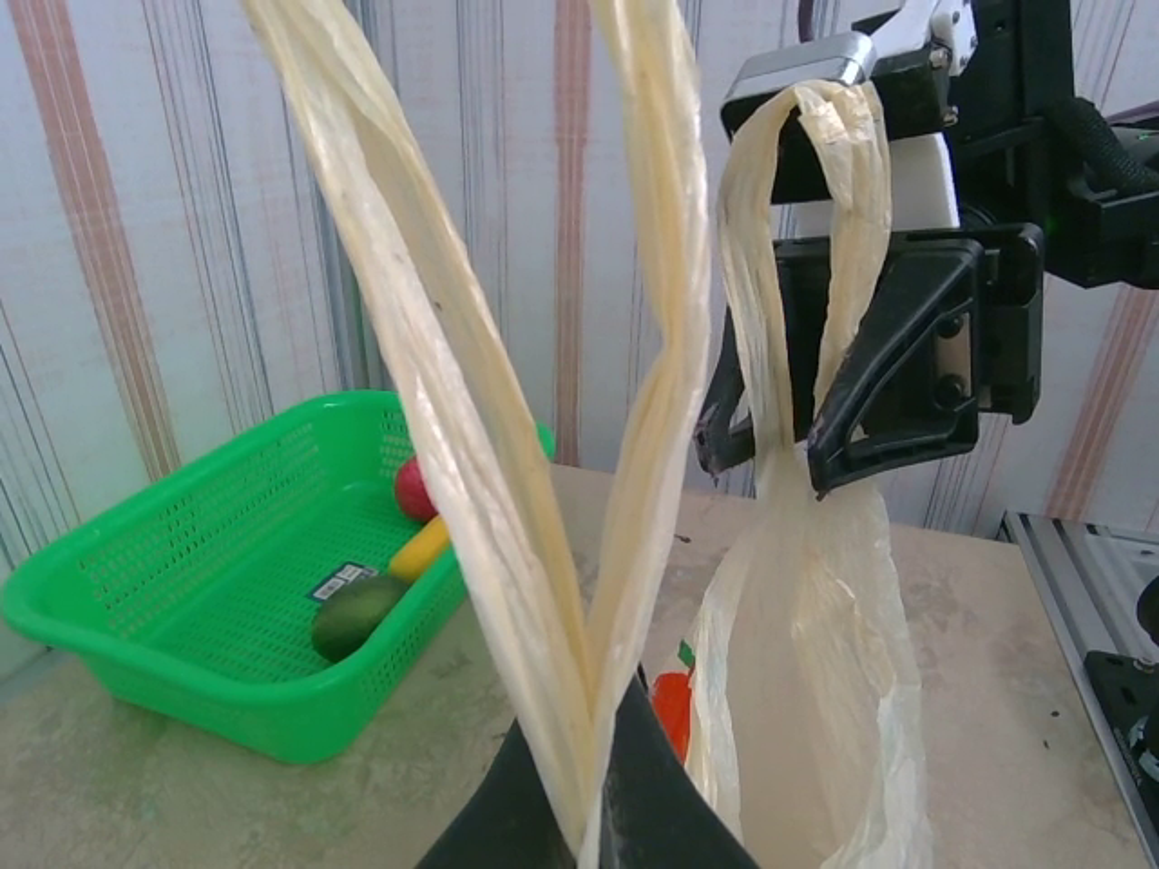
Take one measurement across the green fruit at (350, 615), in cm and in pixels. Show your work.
Actual size: about 6.6 cm
Edge pixels: (316, 649), (388, 578)
Size in the image = sqrt((388 - 316)^2 + (649 - 578)^2) = 101 px
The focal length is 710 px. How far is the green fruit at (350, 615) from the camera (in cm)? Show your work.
Depth = focal length * actual size / size in the image = 710 * 6.6 / 101 = 46.4 cm
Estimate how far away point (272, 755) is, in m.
0.428
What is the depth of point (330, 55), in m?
0.080
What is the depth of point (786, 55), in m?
0.212
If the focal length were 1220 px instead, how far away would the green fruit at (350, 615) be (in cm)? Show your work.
Depth = focal length * actual size / size in the image = 1220 * 6.6 / 101 = 79.7 cm
